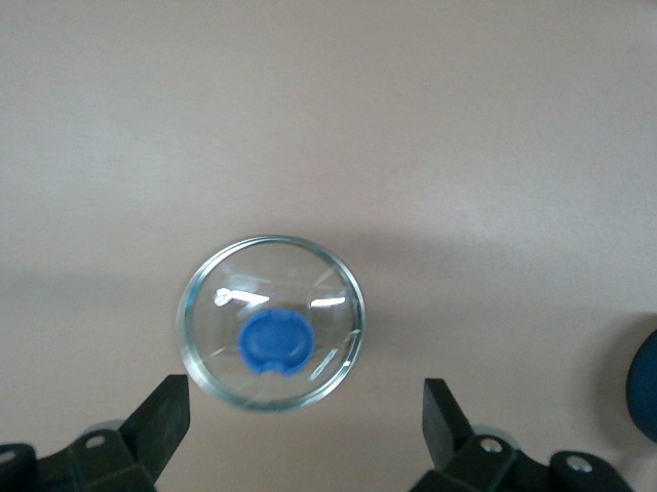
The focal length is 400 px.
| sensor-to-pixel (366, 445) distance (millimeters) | 408 |
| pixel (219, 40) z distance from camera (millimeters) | 346 |
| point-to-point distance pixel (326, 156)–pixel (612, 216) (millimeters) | 319 |
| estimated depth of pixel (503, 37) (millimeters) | 389 |
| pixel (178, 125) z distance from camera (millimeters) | 348 |
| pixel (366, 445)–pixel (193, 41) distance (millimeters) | 419 |
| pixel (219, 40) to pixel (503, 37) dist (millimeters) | 273 |
